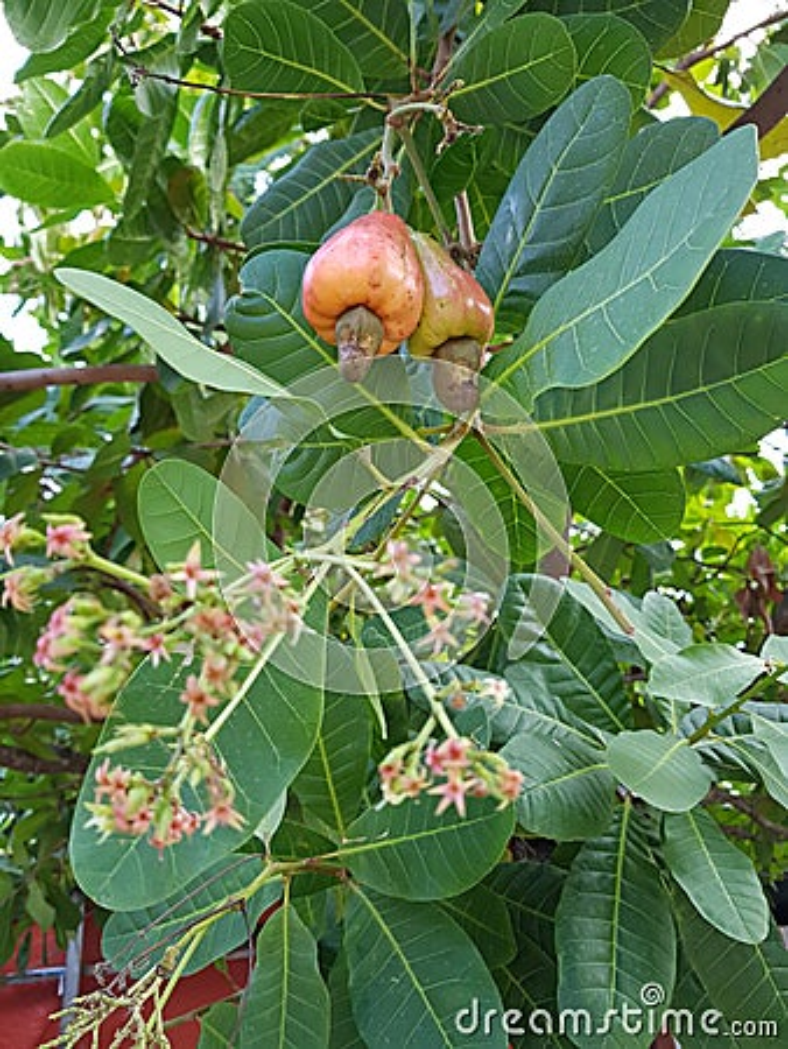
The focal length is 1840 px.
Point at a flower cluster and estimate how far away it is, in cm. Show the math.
Position in the image: (164, 798)
Endpoints: (87, 807), (234, 791)
Apparent span = sqrt((234 - 87)**2 + (807 - 791)**2) = 148 px
Real span ~ 5.7 cm
Distance = focal length * real span / apparent span = 1840 * 5.7 / 148 = 70.9 cm
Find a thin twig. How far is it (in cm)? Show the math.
Position in the image: (255, 94)
Endpoints: (131, 73), (388, 96)
Apparent span = sqrt((388 - 131)**2 + (96 - 73)**2) = 258 px
Real span ~ 15.6 cm
Distance = focal length * real span / apparent span = 1840 * 15.6 / 258 = 111.3 cm
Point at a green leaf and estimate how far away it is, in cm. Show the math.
Position in the image: (630, 276)
Endpoints: (516, 397), (754, 141)
Apparent span = sqrt((754 - 516)**2 + (397 - 141)**2) = 350 px
Real span ~ 15.8 cm
Distance = focal length * real span / apparent span = 1840 * 15.8 / 350 = 83.1 cm
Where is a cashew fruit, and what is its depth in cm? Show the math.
Position in the image: (451, 325)
Endpoints: (434, 241), (462, 411)
Apparent span = sqrt((462 - 434)**2 + (411 - 241)**2) = 172 px
Real span ~ 8.6 cm
Distance = focal length * real span / apparent span = 1840 * 8.6 / 172 = 92.0 cm
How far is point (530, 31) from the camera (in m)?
1.040
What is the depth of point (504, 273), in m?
1.012
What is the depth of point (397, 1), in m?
1.128
